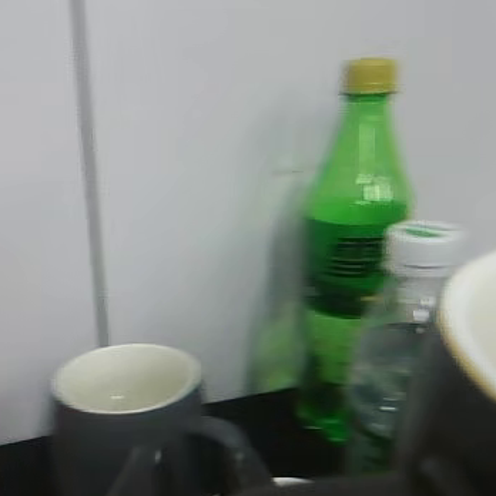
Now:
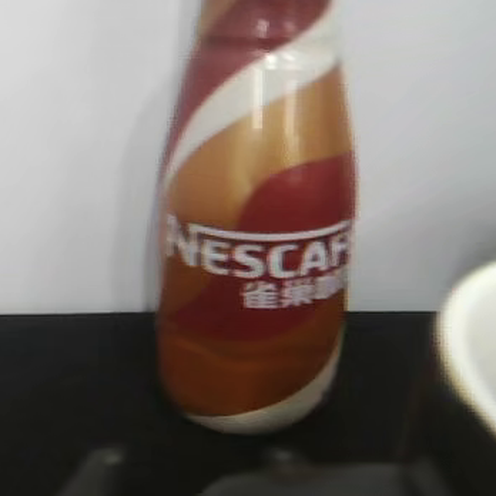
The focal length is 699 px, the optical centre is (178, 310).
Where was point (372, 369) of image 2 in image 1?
out of view
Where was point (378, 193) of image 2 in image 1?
out of view
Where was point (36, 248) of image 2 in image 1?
out of view
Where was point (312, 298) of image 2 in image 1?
out of view
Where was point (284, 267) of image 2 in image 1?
out of view
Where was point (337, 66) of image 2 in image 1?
out of view
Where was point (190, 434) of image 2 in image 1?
out of view
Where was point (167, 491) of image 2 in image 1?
out of view
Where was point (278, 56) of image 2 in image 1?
out of view
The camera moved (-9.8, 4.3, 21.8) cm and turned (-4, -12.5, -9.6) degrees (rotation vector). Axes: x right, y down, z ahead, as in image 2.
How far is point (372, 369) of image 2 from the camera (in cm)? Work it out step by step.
Same point in image 1: out of view, so can't triangulate
Estimated depth ≈ 22.8 cm
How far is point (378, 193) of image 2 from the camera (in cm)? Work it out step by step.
Same point in image 1: out of view, so can't triangulate
Estimated depth ≈ 24.8 cm
